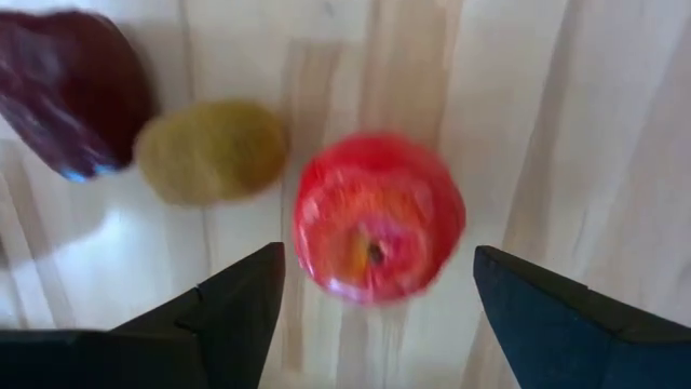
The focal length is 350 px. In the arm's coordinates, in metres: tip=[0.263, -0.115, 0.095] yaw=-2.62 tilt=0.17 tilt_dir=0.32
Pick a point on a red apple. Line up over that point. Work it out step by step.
Red apple: pixel (378, 217)
Spot straight below the gripper: (386, 227)
Gap right in the picture ≈ -0.003 m
Gap up in the picture ≈ 0.004 m
Picture right, in the arm's axes = (cos(yaw), sin(yaw)) = (cos(-2.62), sin(-2.62)) = (-0.867, -0.498)
Picture up, in the arm's axes = (-sin(yaw), cos(yaw)) = (0.498, -0.867)
Move = gap right × picture right + gap up × picture up = -0.003 × (-0.867, -0.498) + 0.004 × (0.498, -0.867) = (0.005, -0.002) m
Target = tip + move = (0.263, -0.115) + (0.005, -0.002) = (0.268, -0.117) m
Length of the move = √(0.005² + (-0.002)²) = 0.005 m
Lined up already (within 0.02 m)? 0.005 < 0.02, so yes
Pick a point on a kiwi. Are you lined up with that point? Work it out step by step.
Kiwi: pixel (211, 152)
Spot straight below the gripper: (386, 227)
Gap right in the picture ≈ -0.081 m
Gap up in the picture ≈ 0.024 m
Picture right, in the arm's axes = (cos(yaw), sin(yaw)) = (cos(-2.62), sin(-2.62)) = (-0.867, -0.498)
Picture up, in the arm's axes = (-sin(yaw), cos(yaw)) = (0.498, -0.867)
Move = gap right × picture right + gap up × picture up = -0.081 × (-0.867, -0.498) + 0.024 × (0.498, -0.867) = (0.082, 0.020) m
Target = tip + move = (0.263, -0.115) + (0.082, 0.020) = (0.345, -0.095) m
Length of the move = √(0.082² + 0.020²) = 0.084 m
Lined up (within 0.02 m)? 0.084 ≥ 0.02, so no
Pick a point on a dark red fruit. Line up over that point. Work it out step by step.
Dark red fruit: pixel (70, 91)
Spot straight below the gripper: (386, 227)
Gap right in the picture ≈ -0.146 m
Gap up in the picture ≈ 0.051 m
Picture right, in the arm's axes = (cos(yaw), sin(yaw)) = (cos(-2.62), sin(-2.62)) = (-0.867, -0.498)
Picture up, in the arm's axes = (-sin(yaw), cos(yaw)) = (0.498, -0.867)
Move = gap right × picture right + gap up × picture up = -0.146 × (-0.867, -0.498) + 0.051 × (0.498, -0.867) = (0.152, 0.028) m
Target = tip + move = (0.263, -0.115) + (0.152, 0.028) = (0.415, -0.087) m
Length of the move = √(0.152² + 0.028²) = 0.155 m
Lined up already (within 0.02 m)? 0.155 ≥ 0.02, so no
